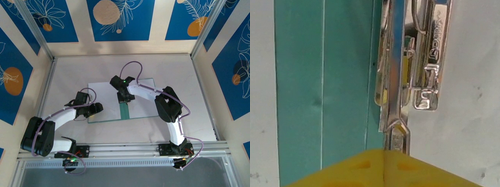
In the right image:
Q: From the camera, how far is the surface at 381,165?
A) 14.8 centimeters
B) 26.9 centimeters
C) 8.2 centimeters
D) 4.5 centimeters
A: C) 8.2 centimeters
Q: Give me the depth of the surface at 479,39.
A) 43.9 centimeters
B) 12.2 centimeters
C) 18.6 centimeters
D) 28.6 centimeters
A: B) 12.2 centimeters
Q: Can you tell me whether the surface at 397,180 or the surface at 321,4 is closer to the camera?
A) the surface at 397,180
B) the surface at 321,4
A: A) the surface at 397,180
